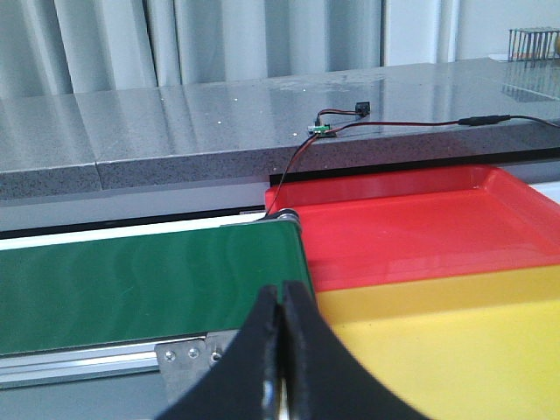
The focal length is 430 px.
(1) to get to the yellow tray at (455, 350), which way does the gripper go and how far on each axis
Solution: right 13.7 centimetres, down 16.1 centimetres, forward 18.3 centimetres
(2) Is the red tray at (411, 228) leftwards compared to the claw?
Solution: no
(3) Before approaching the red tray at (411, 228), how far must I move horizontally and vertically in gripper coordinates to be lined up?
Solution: right 15.8 centimetres, down 14.7 centimetres
